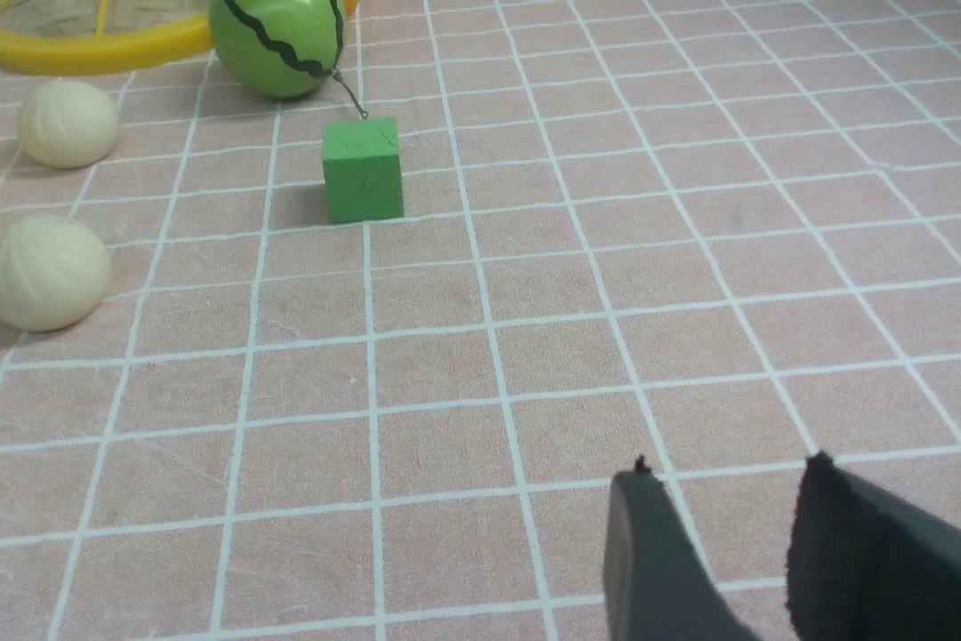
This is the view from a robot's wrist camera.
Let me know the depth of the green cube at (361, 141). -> 36.9 cm
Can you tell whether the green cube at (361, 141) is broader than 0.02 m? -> Yes
